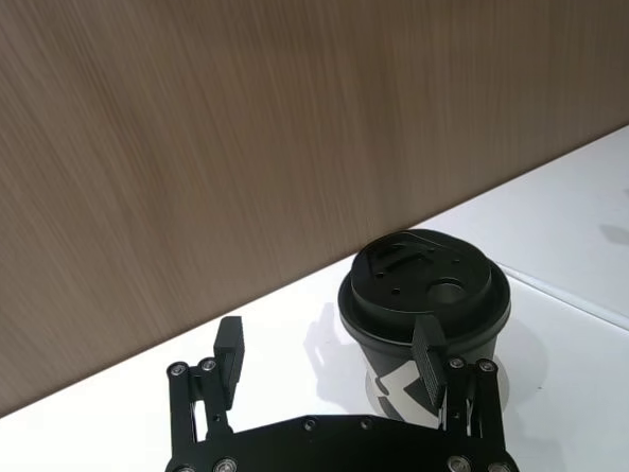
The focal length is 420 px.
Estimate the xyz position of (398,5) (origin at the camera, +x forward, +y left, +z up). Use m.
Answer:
(0.406, -0.082, 0.225)

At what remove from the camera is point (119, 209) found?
0.357 m

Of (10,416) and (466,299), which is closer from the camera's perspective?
(466,299)

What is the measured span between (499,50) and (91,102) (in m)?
0.436

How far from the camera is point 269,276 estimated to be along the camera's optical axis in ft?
1.467

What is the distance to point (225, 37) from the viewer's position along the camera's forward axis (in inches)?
14.00

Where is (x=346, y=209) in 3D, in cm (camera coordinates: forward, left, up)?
(46.3, -3.5, 2.9)

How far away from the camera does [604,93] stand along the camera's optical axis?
618 millimetres

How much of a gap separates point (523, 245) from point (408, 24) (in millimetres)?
253

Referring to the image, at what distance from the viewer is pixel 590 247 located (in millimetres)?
406

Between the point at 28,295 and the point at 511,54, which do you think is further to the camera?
the point at 511,54

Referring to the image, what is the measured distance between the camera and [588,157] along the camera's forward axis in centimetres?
60.9

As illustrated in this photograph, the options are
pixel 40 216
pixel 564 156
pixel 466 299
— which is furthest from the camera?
pixel 564 156

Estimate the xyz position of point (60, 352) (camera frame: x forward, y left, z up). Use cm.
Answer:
(36.9, 22.5, -10.4)

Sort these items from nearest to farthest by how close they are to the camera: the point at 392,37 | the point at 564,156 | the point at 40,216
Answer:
1. the point at 40,216
2. the point at 392,37
3. the point at 564,156

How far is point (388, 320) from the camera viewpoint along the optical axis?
0.205m

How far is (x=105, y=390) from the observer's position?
1.229 feet

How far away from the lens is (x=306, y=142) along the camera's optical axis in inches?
16.49

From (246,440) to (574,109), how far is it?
67.0 centimetres

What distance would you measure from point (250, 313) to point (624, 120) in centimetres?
68.3

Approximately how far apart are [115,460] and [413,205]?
0.390 metres

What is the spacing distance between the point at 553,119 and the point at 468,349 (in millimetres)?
522

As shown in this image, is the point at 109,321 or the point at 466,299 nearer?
the point at 466,299
